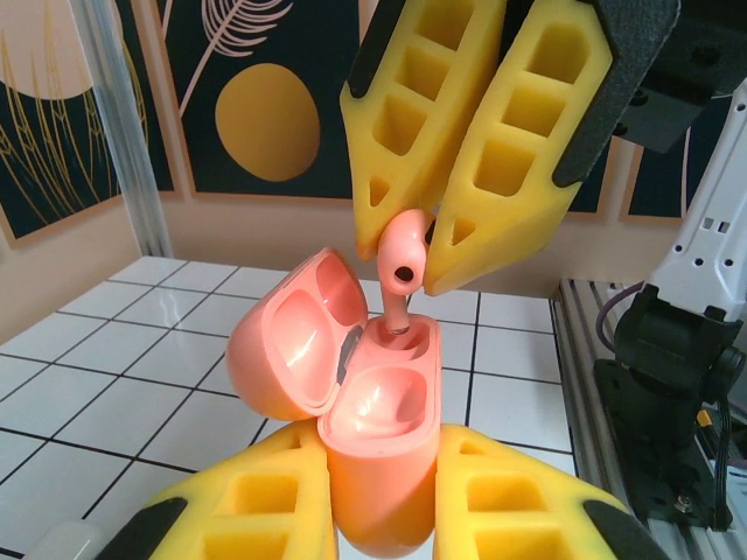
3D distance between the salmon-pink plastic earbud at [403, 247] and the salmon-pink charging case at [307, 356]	0.031 m
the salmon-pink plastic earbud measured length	0.028 m
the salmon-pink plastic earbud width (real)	0.010 m
